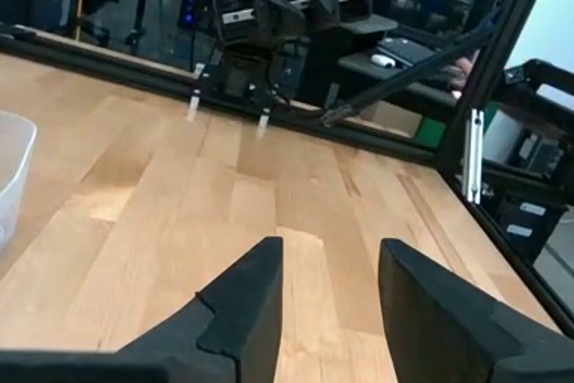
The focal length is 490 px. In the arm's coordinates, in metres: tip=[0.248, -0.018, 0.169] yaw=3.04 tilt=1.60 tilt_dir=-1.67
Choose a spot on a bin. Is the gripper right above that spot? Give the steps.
Bin: at (12, 138)
Going straight down, the gripper lands: below the picture
Offset right in the picture ≈ -0.197 m
Offset up in the picture ≈ 0.258 m
Picture right, in the arm's axes = (cos(yaw), sin(yaw)) = (cos(3.04), sin(3.04)) = (-0.995, 0.101)
Picture up, in the arm's axes = (-sin(yaw), cos(yaw)) = (-0.101, -0.995)
Move = offset right × picture right + offset up × picture up = -0.197 × (-0.995, 0.101) + 0.258 × (-0.101, -0.995) = (0.170, -0.277) m
New position = tip + move = (0.248, -0.018) + (0.170, -0.277) = (0.418, -0.295) m
Length of the move = √(0.170² + (-0.277)²) = 0.325 m
Lined up (within 0.02 m)? 0.325 ≥ 0.02, so no
